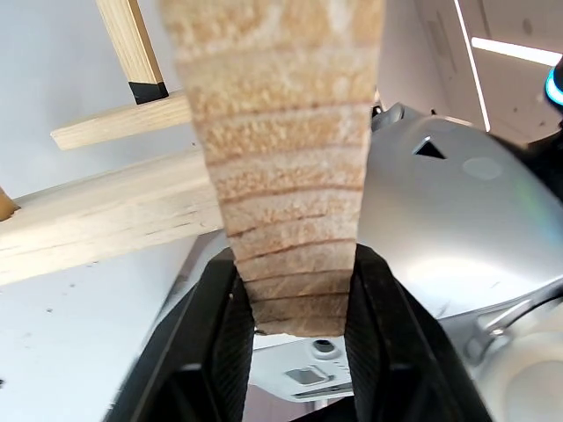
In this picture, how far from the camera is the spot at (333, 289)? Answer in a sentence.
The picture puts the spot at (333, 289) at a depth of 2.9 inches.
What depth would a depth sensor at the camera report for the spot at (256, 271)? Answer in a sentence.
Relative to the camera, the spot at (256, 271) sits at a depth of 2.8 inches.
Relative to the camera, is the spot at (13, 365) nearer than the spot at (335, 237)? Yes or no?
No.
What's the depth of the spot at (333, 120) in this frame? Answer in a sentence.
The spot at (333, 120) is at a depth of 2.2 inches.
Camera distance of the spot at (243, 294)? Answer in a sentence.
The camera sees the spot at (243, 294) at a depth of 2.8 inches.
